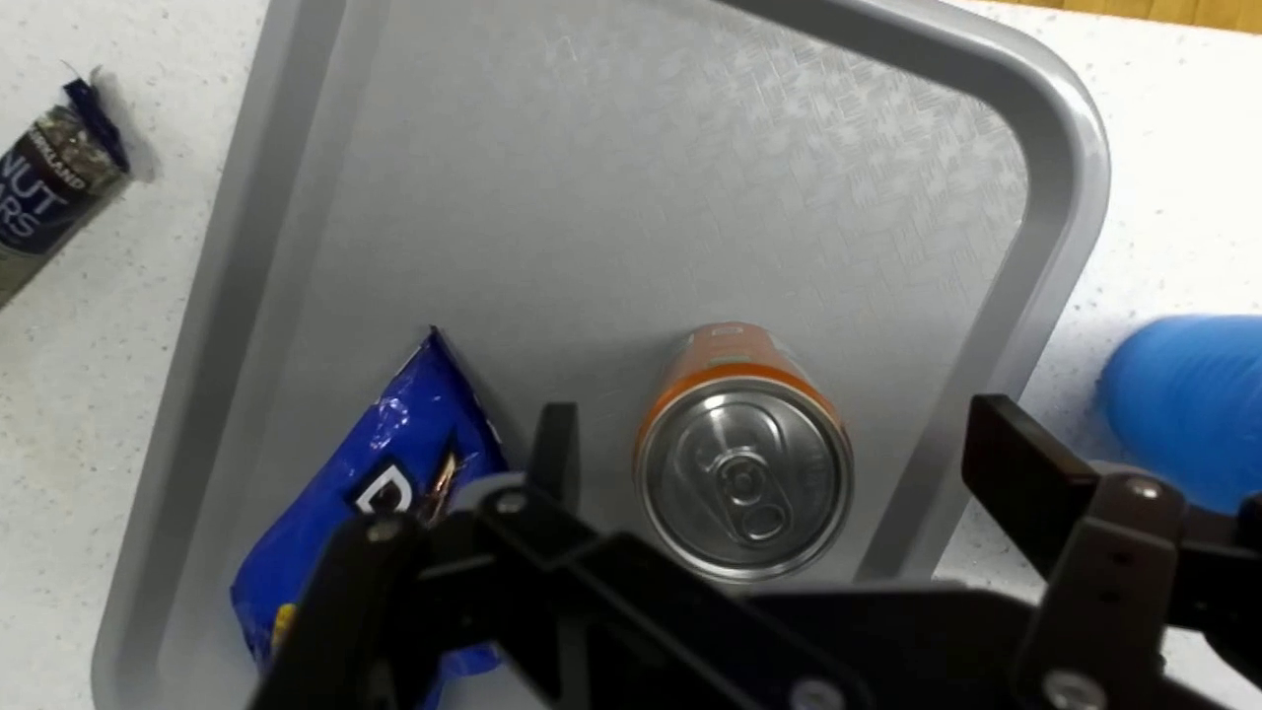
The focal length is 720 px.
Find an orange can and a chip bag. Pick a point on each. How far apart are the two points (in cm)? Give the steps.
Orange can: at (742, 445), depth ≈ 17.8 cm
Chip bag: at (418, 447), depth ≈ 26.5 cm
Gap in the image plane ≈ 10.7 cm
Depth gap = 26.5 - 17.8 = 8.7 cm
Distance = √(gap in the image plane² + depth gap²) = √(10.7² + 8.7²) = 13.8 cm
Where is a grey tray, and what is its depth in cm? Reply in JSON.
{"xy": [558, 176], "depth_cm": 27.6}
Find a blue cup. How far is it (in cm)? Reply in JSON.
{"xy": [1180, 383], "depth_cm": 22.2}
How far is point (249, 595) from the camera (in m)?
0.27
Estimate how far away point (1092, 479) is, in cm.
12.0
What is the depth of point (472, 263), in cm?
28.5
